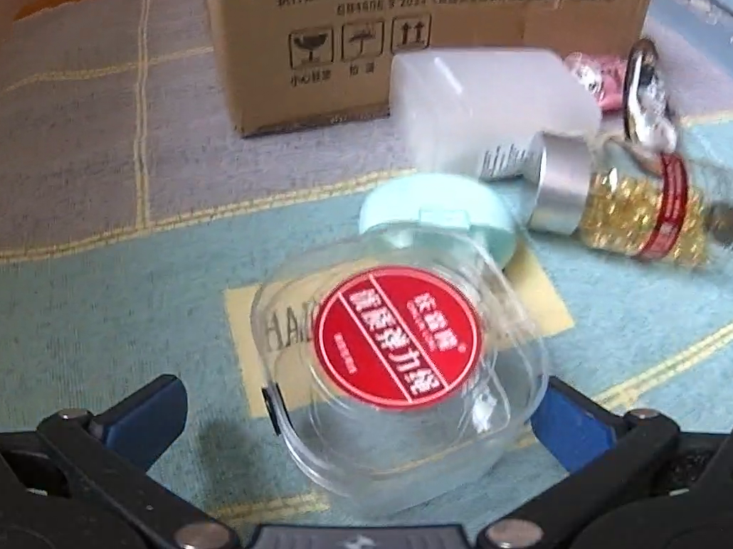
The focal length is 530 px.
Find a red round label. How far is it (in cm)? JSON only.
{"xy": [398, 337], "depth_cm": 13.4}
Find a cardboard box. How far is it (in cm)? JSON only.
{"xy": [302, 45], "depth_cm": 21.8}
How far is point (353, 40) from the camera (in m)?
0.224
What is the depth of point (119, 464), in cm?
7.6
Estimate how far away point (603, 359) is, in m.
0.175
